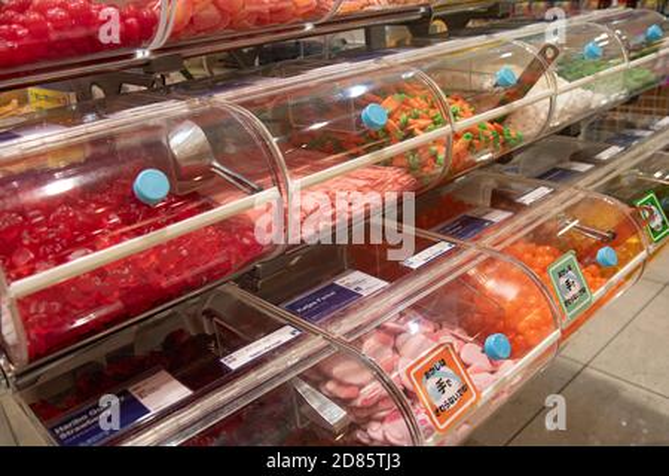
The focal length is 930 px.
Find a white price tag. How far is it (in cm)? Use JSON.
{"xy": [259, 347], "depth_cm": 113.2}
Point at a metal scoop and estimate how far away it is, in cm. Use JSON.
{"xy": [201, 159], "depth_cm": 105.6}
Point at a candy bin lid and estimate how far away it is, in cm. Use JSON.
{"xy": [168, 371], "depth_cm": 110.7}
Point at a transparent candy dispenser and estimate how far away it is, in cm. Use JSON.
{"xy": [419, 329], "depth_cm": 125.6}
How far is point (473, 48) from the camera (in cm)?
148.3
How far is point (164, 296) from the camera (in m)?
1.023
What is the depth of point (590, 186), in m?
1.602
